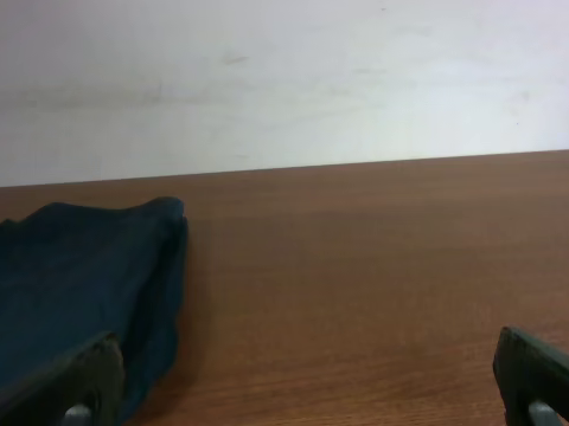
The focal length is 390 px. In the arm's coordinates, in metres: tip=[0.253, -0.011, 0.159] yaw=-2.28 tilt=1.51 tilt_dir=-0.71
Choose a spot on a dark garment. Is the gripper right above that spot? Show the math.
Dark garment: at (71, 276)
Spot straight below the gripper: below the image
Error right in the image ≈ -0.206 m
Error up in the image ≈ 0.191 m
Image right, in the arm's axes = (cos(yaw), sin(yaw)) = (cos(-2.28), sin(-2.28)) = (-0.651, -0.759)
Image up, in the arm's axes = (-sin(yaw), cos(yaw)) = (0.759, -0.651)
Move = error right * image right + error up * image up = -0.206 * (-0.651, -0.759) + 0.191 * (0.759, -0.651) = (0.279, 0.032) m
New position = tip + move = (0.253, -0.011) + (0.279, 0.032) = (0.532, 0.021) m
Length of the move = sqrt(0.279^2 + 0.032^2) = 0.281 m
Lined up (within 0.02 m)? 0.281 >= 0.02, so no
